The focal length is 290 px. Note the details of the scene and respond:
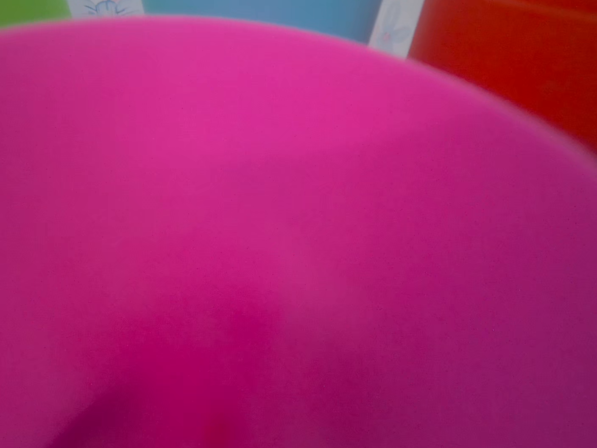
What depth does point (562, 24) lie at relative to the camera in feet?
0.243

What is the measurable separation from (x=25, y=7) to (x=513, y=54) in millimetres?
140

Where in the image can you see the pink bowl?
(267, 229)

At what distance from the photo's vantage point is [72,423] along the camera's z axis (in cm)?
6.4

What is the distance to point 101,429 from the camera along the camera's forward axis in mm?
67

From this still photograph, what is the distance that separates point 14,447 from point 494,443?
91 millimetres

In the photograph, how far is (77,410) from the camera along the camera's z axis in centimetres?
6.3

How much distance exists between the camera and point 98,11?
327 mm

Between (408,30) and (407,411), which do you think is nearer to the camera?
(407,411)

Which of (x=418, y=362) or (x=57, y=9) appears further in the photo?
(x=57, y=9)

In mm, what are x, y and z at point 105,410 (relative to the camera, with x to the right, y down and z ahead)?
(-49, 44, 67)

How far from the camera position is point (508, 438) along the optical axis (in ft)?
0.163

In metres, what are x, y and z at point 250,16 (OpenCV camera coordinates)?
(-0.013, -0.051, 0.073)

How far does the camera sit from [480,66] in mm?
88

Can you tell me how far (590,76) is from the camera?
0.077m

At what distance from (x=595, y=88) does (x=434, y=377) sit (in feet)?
0.248
